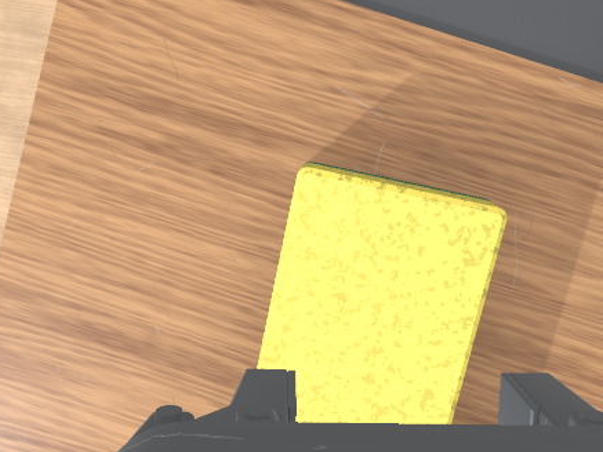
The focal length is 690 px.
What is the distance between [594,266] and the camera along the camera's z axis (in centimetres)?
25.3

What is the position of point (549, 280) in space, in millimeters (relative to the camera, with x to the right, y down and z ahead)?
(91, 20, 254)

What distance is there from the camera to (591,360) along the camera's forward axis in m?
0.259

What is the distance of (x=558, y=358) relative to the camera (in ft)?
0.851

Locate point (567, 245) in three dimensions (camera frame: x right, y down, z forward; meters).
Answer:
(0.097, 0.007, 0.252)

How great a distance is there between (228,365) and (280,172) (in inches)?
3.10

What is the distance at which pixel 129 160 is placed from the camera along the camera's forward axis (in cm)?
25.7

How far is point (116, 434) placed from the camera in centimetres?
27.7

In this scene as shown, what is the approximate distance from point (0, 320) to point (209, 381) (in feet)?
0.283

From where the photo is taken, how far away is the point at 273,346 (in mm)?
239

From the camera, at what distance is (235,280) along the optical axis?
10.34 inches

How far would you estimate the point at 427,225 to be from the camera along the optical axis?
228 millimetres
